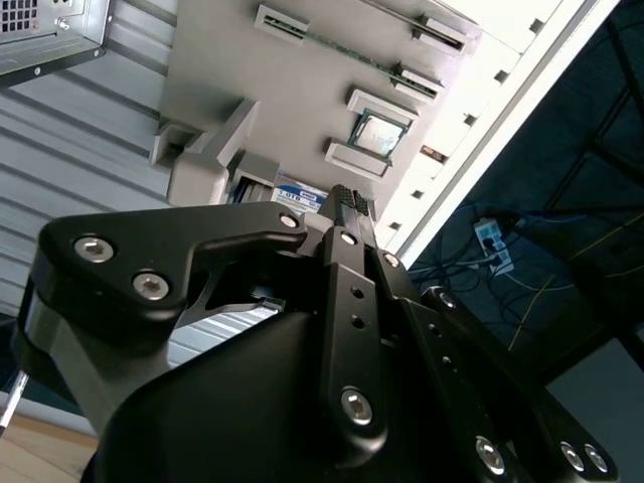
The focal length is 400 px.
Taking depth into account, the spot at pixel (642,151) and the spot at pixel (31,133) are 56.4in apart.
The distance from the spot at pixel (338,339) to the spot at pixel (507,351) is 2.3in.
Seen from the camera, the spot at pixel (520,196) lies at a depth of 49.0in.
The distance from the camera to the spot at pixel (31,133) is 14.2in.
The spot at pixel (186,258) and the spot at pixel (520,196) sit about 52.8in from each other.
